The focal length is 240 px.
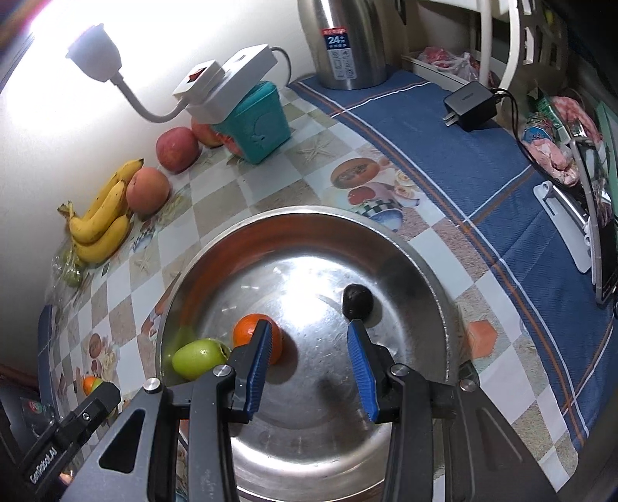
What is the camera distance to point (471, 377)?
0.131 m

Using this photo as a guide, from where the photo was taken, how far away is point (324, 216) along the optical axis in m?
0.181

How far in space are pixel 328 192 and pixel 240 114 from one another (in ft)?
0.421

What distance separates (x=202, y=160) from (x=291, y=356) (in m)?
0.322

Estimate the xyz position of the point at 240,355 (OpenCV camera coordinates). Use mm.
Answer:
(-28, 37, 90)

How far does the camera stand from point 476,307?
0.492ft

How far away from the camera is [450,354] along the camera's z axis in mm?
118

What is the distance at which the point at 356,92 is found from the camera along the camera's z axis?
301 mm

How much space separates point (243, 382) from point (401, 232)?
0.564 feet

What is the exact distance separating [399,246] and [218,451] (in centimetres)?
15.3

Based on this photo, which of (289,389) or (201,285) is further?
(201,285)

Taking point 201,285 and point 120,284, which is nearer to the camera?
point 201,285

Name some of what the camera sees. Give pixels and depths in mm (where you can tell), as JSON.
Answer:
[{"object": "blue striped cloth", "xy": [483, 185], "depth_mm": 186}, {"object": "glaring gooseneck lamp", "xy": [93, 54]}]

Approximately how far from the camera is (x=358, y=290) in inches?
6.32

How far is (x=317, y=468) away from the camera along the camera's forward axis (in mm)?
132

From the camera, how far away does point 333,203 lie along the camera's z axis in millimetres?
221

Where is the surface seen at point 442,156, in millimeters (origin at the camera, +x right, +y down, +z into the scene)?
(150, -122, 213)
